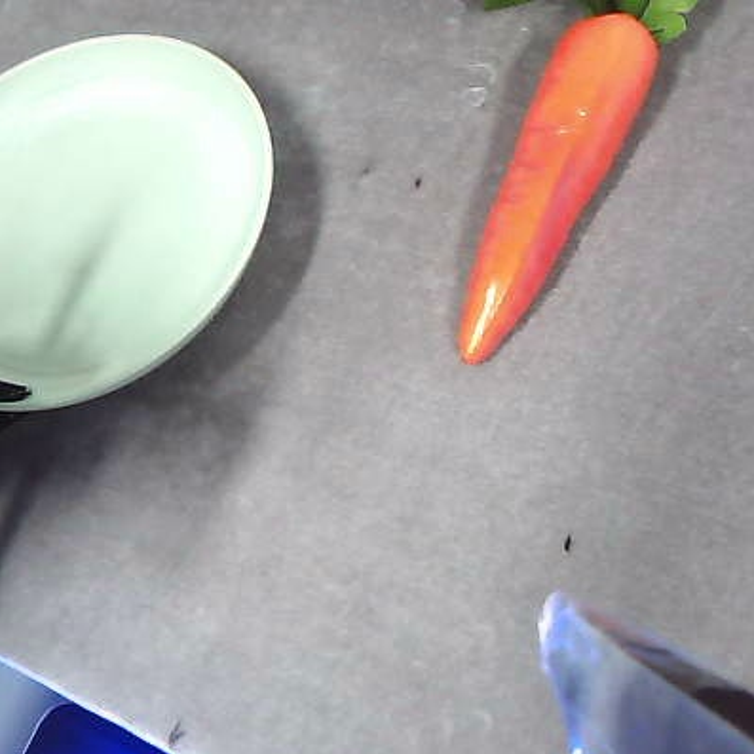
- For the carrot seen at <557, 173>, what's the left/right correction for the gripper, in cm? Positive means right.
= 11.3
